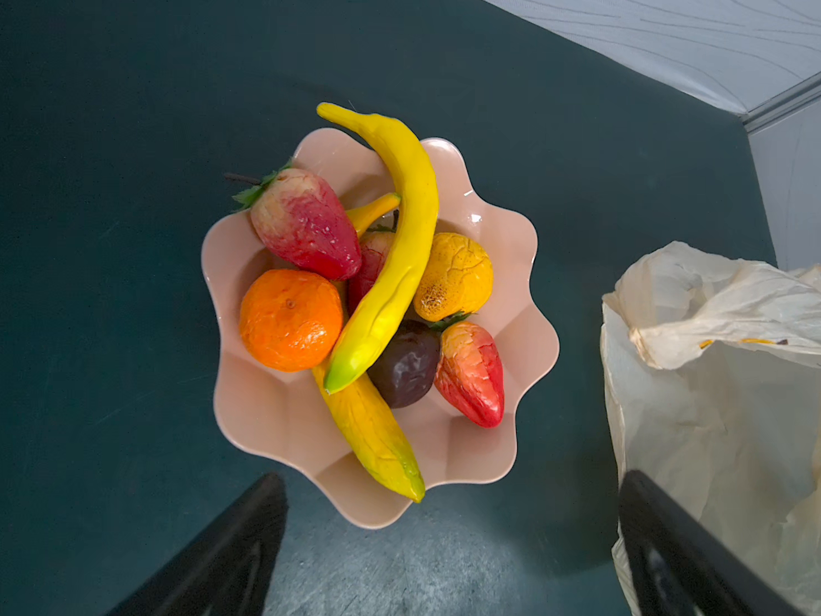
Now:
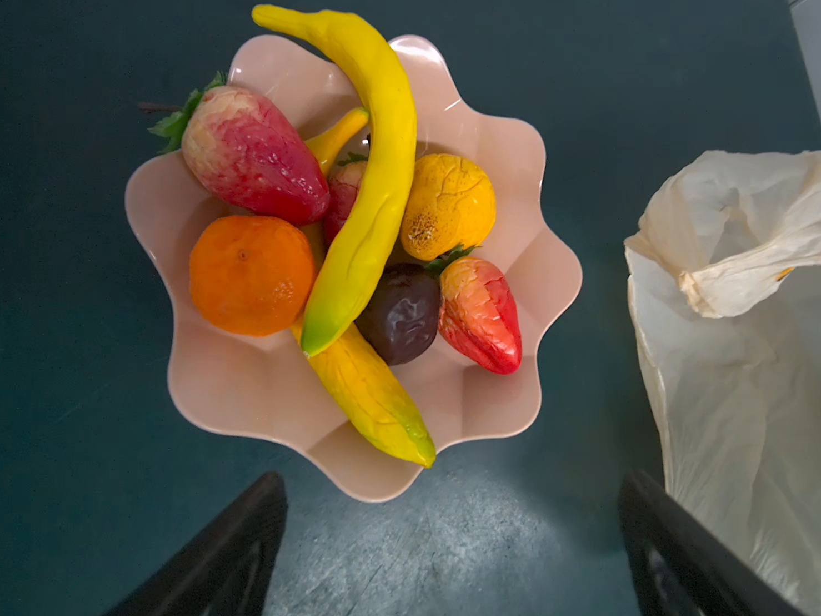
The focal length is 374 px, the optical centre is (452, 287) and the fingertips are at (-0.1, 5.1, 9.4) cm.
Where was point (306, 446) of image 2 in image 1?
[314, 471]
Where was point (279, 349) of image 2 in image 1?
[297, 384]
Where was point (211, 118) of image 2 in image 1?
[284, 194]
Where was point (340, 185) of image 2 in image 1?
[369, 251]
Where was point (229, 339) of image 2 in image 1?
[262, 371]
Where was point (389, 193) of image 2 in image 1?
[411, 266]
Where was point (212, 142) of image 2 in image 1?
[281, 213]
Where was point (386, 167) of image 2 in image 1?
[411, 244]
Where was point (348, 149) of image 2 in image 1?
[378, 222]
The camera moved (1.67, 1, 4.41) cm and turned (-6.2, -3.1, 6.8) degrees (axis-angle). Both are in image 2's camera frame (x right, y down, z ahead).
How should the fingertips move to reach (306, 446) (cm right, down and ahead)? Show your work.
In image 1: (314, 471)
Lens distortion: small
Without the rotation = (314, 471) rotated by (6.2, 3.1, -6.8) degrees = (361, 433)
Disparity in x = 361 − 306 = 55 px
Pixels from centre = 361 − 452 = -91 px
Depth = (focal length × move right − pixels from centre × move ahead) ÷ disparity = (374 × 1.67 − (-91) × 4.41) ÷ 55 = (624.58 − (-401.31)) ÷ 55 = 1025.89 ÷ 55 = 18.7 cm
Right of the camera ≈ -7.3 cm
Down from the camera ≈ 7.4 cm
Offset = (right, down, depth) − fingertips = (-7.3, 7.4, 18.7) − (-0.1, 5.1, 9.4) = (-7.2, 2.3, 9.3) cm
Between the fingers? no
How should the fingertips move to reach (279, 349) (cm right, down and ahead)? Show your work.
In image 1: (297, 384)
Lens distortion: small
Without the rotation = (297, 384) rotated by (6.2, 3.1, -6.8) degrees = (333, 356)
Disparity in x = 333 − 279 = 54 px
Pixels from centre = 333 − 452 = -119 px
Depth = (focal length × move right − pixels from centre × move ahead) ÷ disparity = (374 × 1.67 − (-119) × 4.41) ÷ 54 = (624.58 − (-524.79)) ÷ 54 = 1149.37 ÷ 54 = 21.3 cm
Right of the camera ≈ -9.9 cm
Down from the camera ≈ 3.3 cm
Offset = (right, down, depth) − fingertips = (-9.9, 3.3, 21.3) − (-0.1, 5.1, 9.4) = (-9.8, -1.8, 11.9) cm
Between the fingers? no
